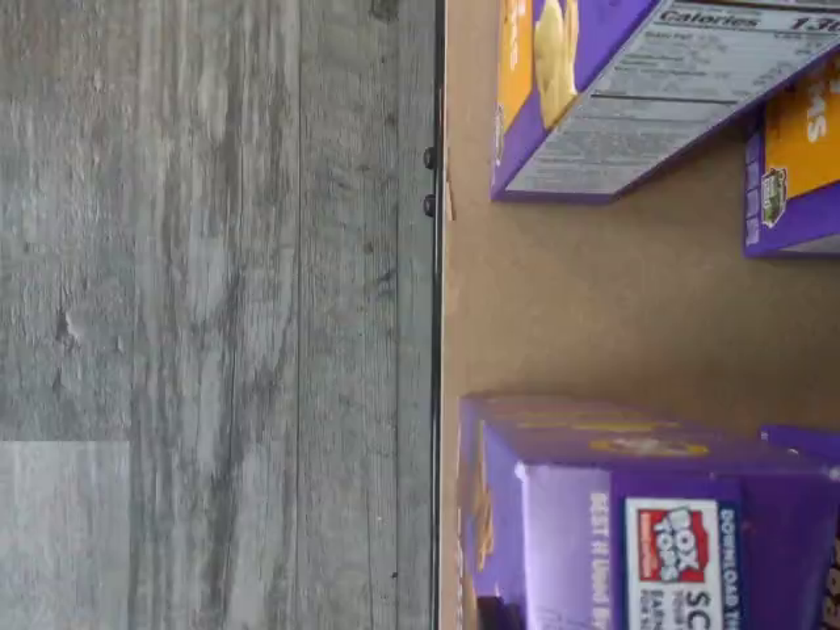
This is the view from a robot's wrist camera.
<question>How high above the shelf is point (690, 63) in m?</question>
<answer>Measured up from the shelf, point (690, 63) is at 0.15 m.</answer>
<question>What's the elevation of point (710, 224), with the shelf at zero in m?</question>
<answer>Relative to the shelf, the height of point (710, 224) is 0.00 m.</answer>
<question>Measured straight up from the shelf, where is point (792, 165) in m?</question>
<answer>Relative to the shelf, the height of point (792, 165) is 0.04 m.</answer>
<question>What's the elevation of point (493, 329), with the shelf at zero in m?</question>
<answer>Point (493, 329) is 0.00 m above the shelf.</answer>
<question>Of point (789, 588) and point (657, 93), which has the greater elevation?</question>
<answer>Of point (789, 588) and point (657, 93), point (789, 588) is higher.</answer>
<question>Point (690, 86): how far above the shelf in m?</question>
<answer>Measured up from the shelf, point (690, 86) is at 0.14 m.</answer>
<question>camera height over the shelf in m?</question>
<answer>The camera is 0.32 m above the shelf.</answer>
